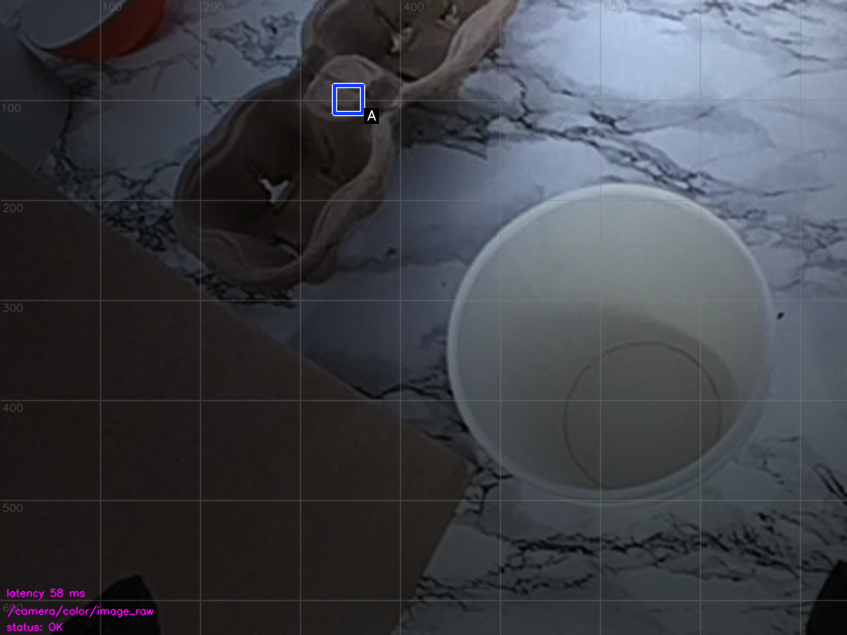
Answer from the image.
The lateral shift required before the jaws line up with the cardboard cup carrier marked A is 2.4 inches to the left.
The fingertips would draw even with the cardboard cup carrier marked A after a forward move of 11.7 inches.
